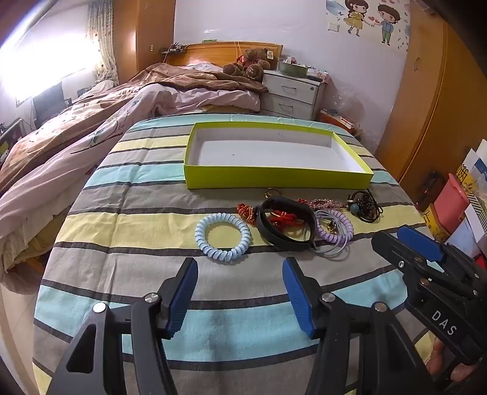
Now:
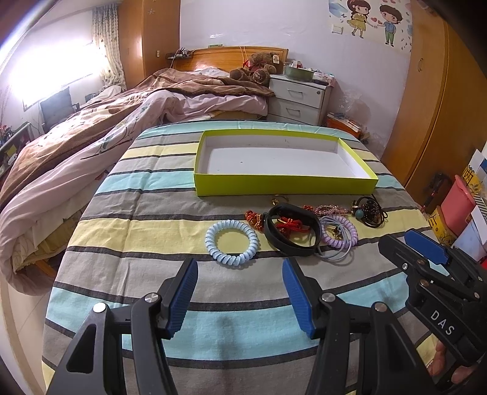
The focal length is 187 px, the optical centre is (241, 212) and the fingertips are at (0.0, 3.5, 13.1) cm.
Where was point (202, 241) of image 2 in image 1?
[192, 236]
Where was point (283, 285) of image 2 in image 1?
[282, 285]
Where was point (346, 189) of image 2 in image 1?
[341, 183]
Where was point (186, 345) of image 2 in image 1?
[177, 346]
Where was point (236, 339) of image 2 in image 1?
[230, 339]
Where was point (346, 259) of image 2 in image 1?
[342, 254]
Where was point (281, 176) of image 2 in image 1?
[275, 168]
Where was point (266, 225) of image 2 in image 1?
[259, 219]
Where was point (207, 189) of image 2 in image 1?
[197, 181]
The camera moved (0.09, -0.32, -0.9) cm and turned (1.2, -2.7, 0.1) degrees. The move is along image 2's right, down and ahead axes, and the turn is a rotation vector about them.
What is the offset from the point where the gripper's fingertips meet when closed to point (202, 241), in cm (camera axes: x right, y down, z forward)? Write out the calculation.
Match in image 1: (192, 236)
Lens distortion: small
With the camera's turn undone = (192, 236) rotated by (-1.2, 2.7, -0.1) degrees = (201, 240)
Parallax in x = 201 - 202 = -1 px, too small to triangulate
Depth by eye ≈ 19.0 cm
Right of the camera = (x - centre x) * depth / focal length = (202 - 241) * 19.0 / 187 = -4.0 cm
Down from the camera = (y - centre y) * depth / focal length = (241 - 212) * 19.0 / 187 = 2.9 cm
Offset = (right, down, depth) - fingertips = (-4.0, 2.9, 19.0) - (0.0, 3.5, 13.1) = (-4.0, -0.6, 5.9) cm
If I closed now, would that point be between the fingertips? no
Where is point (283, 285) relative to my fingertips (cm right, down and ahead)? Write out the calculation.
Match in image 1: (282, 285)
Lens distortion: small
With the camera's turn undone = (282, 285) rotated by (-1.2, 2.7, -0.1) degrees = (292, 290)
Parallax in x = 292 - 283 = 9 px, too small to triangulate
Depth by eye ≈ 16.1 cm
Right of the camera ≈ 3.9 cm
Down from the camera ≈ 6.8 cm
Offset = (right, down, depth) - fingertips = (3.9, 6.8, 16.1) - (0.0, 3.5, 13.1) = (3.9, 3.3, 3.0) cm
If I closed now, would that point be between the fingertips? no
